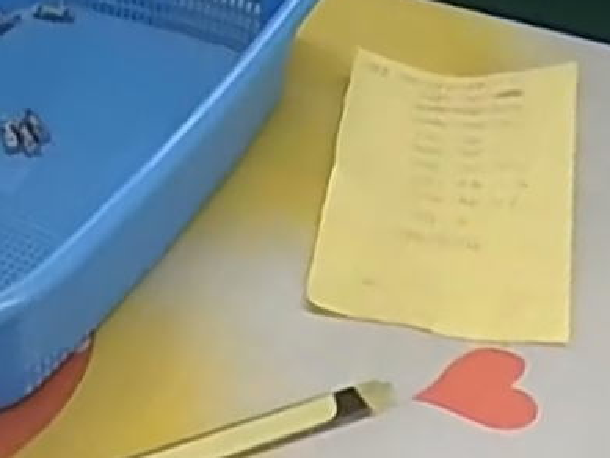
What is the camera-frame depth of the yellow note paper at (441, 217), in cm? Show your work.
Opposite edges: (441, 74), (441, 336)
Real span parallel to the image plane ≈ 10.9 cm
Apparent span = 336 − 74 = 262 px
Focal length ≈ 1080 px
Distance from the camera = focal length × real span ÷ apparent span = 1080 × 10.9 ÷ 262 = 44.9 cm
